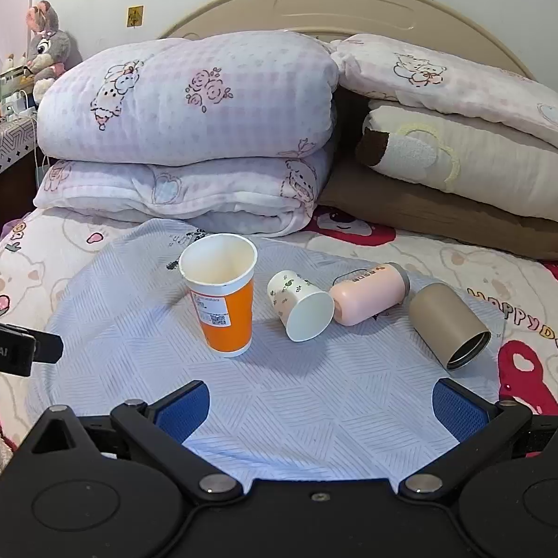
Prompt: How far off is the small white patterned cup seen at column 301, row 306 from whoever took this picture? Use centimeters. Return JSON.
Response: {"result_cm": 42.1}

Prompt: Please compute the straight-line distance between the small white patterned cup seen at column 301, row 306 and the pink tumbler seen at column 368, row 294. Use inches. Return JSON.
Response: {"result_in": 3.8}

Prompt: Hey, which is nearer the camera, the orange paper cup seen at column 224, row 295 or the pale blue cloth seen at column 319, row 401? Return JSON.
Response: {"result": "orange paper cup"}

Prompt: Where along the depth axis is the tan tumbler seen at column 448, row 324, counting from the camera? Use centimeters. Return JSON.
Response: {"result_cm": 42.0}

